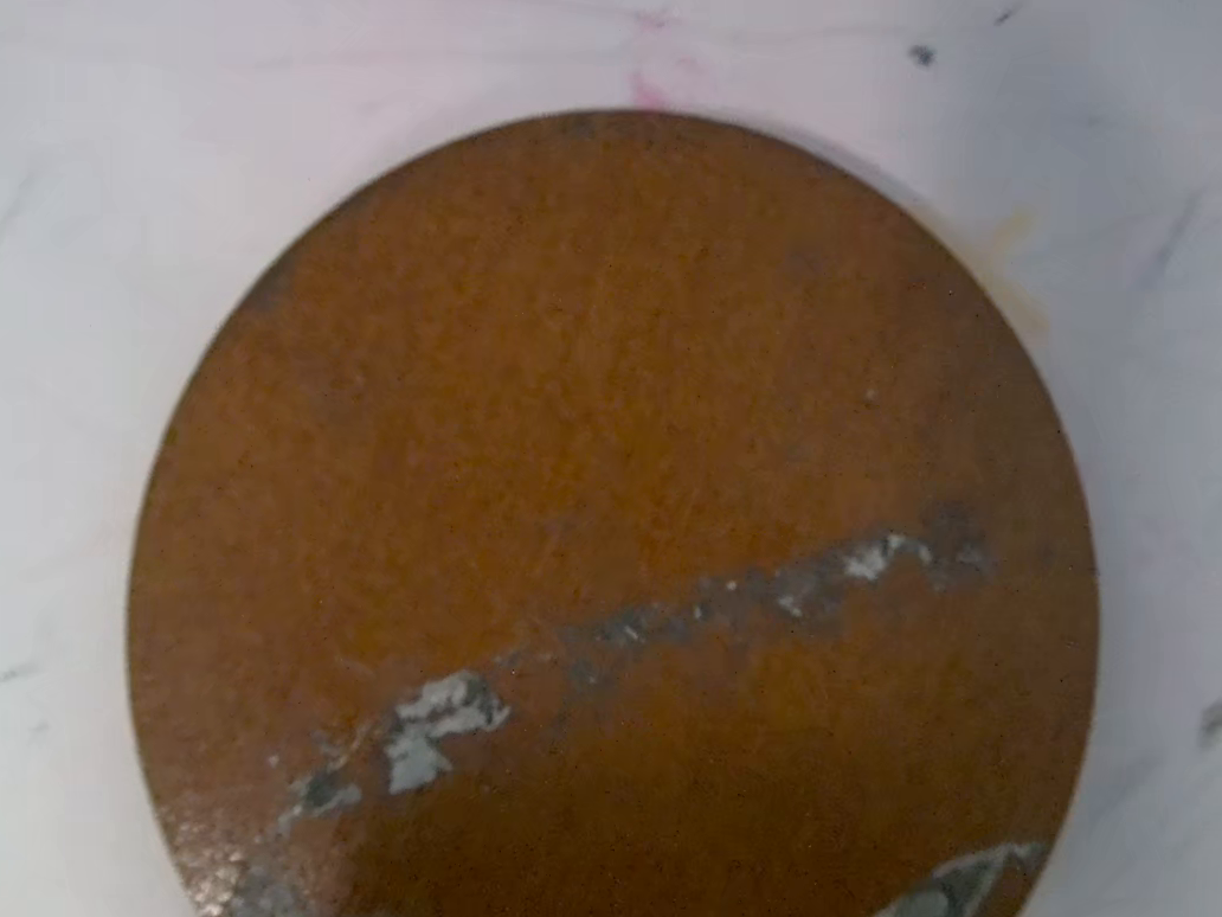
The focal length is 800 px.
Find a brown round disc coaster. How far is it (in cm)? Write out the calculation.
Location: (605, 539)
Endpoints: (127, 632), (1098, 632)
Size in the image = 1098 - 127 = 971 px
True size: about 11.2 cm
Distance from the camera = focal length * true size / size in the image = 800 * 11.2 / 971 = 9.2 cm
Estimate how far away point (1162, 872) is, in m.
0.105
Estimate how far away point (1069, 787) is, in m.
0.098
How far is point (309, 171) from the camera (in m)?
0.094
